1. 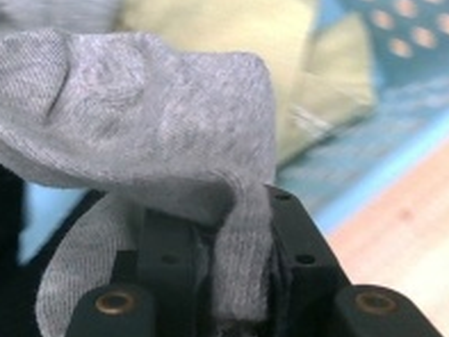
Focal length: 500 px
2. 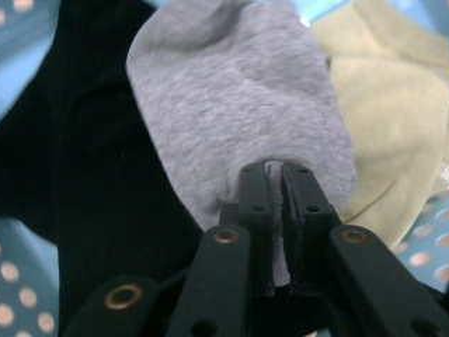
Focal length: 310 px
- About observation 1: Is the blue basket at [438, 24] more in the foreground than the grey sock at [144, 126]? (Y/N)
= N
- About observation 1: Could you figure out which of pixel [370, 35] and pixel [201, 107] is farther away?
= pixel [370, 35]
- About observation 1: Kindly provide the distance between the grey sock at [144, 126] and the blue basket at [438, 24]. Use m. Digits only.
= 0.153
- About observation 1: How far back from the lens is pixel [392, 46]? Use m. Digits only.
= 0.235
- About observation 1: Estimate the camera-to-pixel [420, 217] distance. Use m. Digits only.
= 0.261
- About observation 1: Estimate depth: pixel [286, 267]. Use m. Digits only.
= 0.079
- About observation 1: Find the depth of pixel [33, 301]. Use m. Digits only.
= 0.199
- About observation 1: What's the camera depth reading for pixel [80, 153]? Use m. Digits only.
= 0.097
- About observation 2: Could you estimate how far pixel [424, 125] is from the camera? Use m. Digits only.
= 0.158
